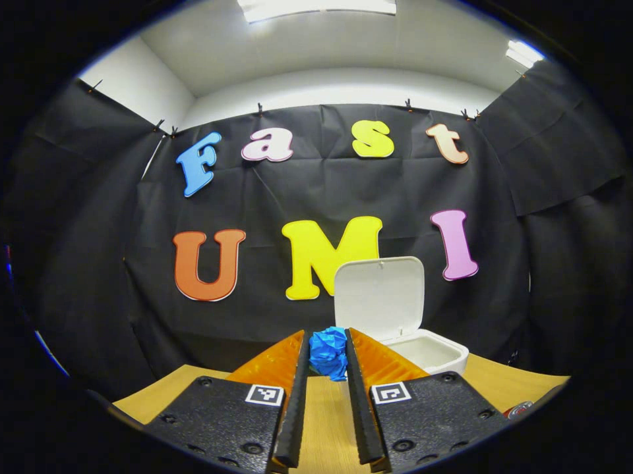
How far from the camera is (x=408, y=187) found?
28.73 inches

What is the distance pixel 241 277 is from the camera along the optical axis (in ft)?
2.057

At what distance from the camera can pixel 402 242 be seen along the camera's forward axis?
2.188 ft

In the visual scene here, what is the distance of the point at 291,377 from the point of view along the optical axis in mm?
79

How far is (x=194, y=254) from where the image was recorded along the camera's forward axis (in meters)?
0.633

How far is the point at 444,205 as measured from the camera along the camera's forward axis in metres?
0.683

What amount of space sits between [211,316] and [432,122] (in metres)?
1.400

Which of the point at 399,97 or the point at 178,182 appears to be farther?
the point at 399,97

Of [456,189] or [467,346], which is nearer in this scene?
[467,346]

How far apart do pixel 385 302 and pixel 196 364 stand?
2.448 ft

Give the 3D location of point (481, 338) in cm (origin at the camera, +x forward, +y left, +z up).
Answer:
(52.9, -62.6, -43.9)

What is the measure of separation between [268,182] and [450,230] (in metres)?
0.681

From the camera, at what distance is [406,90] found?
1011 millimetres

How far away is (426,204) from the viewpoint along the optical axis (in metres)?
0.698

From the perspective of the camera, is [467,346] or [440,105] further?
[440,105]

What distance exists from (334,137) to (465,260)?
76.1 cm

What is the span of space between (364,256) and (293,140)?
0.597m

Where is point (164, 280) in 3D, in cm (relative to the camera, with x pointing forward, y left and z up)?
(59.4, 54.4, -17.1)

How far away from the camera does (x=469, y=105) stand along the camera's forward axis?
98.3 centimetres

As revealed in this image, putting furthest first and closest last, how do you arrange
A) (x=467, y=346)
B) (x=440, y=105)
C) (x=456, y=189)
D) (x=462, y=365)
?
(x=440, y=105) > (x=456, y=189) > (x=467, y=346) > (x=462, y=365)

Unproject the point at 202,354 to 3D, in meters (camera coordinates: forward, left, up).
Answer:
(0.558, 0.416, -0.468)

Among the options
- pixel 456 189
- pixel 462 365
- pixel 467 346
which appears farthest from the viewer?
pixel 456 189

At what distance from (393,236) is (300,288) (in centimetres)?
36.2
